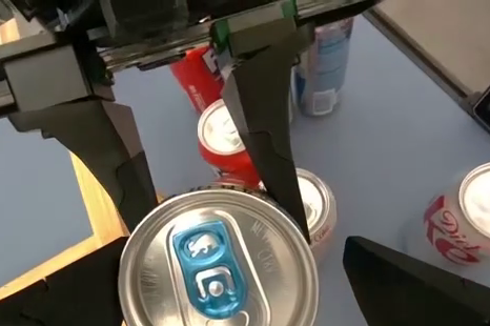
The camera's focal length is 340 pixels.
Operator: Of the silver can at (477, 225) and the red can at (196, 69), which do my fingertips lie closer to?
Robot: silver can
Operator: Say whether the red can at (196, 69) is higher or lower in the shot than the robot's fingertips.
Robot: higher
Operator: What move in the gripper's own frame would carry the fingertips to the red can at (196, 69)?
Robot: 2.5 cm left, 5.5 cm up, 28.0 cm forward
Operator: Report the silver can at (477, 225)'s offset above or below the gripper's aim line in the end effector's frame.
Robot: 3.3 cm down
